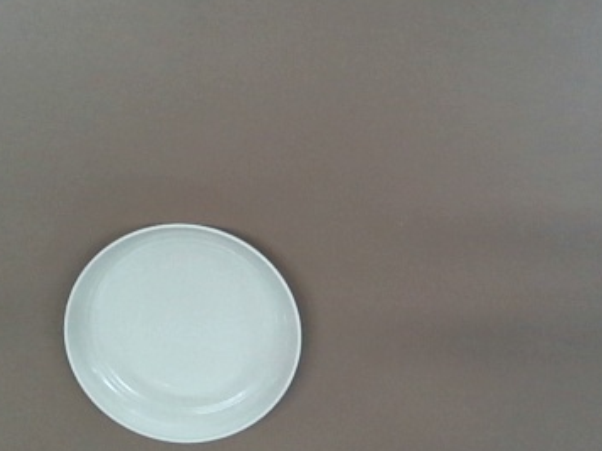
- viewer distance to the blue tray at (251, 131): No blue tray in this image
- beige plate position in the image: (181, 333)
